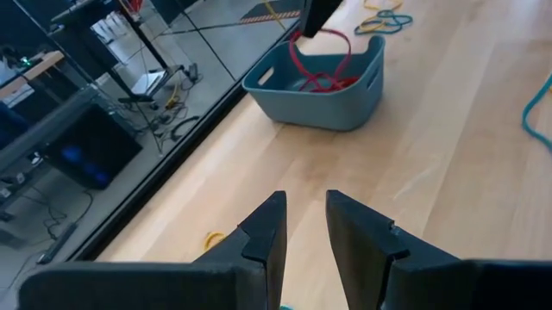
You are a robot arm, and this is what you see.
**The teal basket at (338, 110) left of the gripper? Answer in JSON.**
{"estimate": false}

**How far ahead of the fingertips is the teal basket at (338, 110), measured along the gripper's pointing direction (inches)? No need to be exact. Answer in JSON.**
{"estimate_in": 7}

